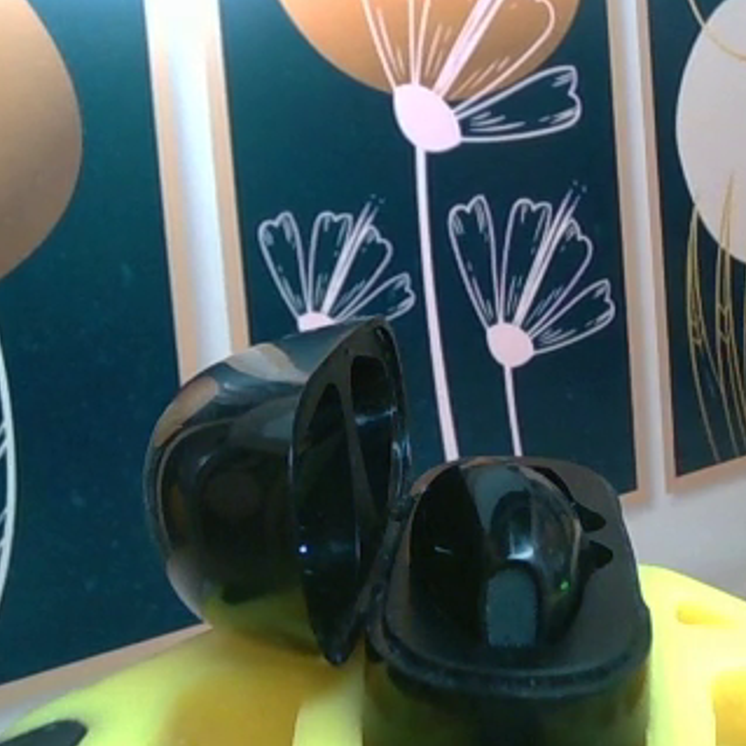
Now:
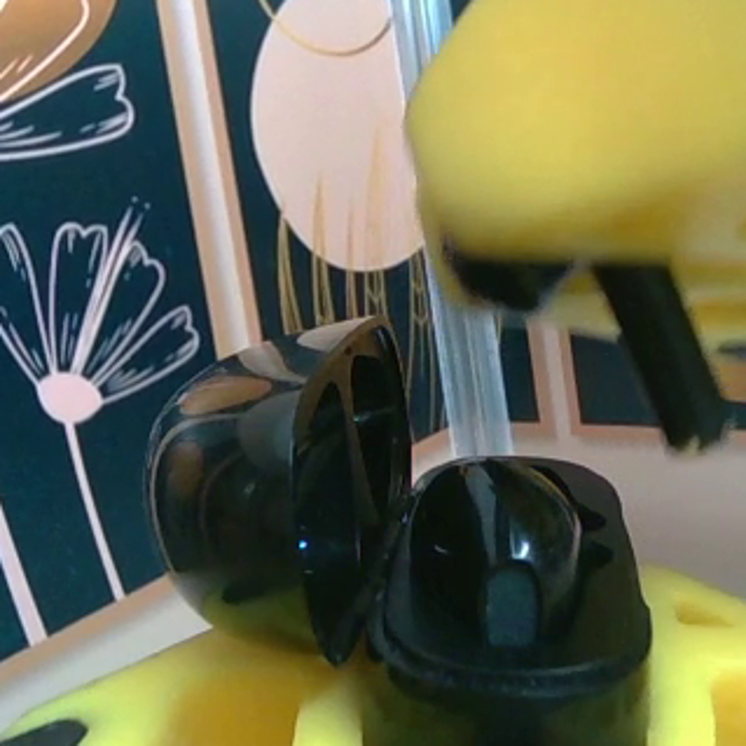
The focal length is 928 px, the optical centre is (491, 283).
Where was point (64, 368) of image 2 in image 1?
[508, 319]
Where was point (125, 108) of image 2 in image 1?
[574, 103]
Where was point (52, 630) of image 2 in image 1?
hidden
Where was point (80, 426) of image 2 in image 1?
[515, 370]
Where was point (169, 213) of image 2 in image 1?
[601, 197]
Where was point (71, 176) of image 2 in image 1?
[529, 159]
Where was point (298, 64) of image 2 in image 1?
[721, 69]
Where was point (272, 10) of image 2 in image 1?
[703, 19]
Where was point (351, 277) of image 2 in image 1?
out of view
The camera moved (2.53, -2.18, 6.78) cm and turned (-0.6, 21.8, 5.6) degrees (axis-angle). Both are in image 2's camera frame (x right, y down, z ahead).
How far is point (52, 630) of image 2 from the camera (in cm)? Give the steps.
Same point in image 1: hidden, so can't triangulate
Estimated depth ≈ 54.4 cm
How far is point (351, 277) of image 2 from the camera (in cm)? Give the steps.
Same point in image 1: out of view, so can't triangulate
Estimated depth ≈ 77.6 cm
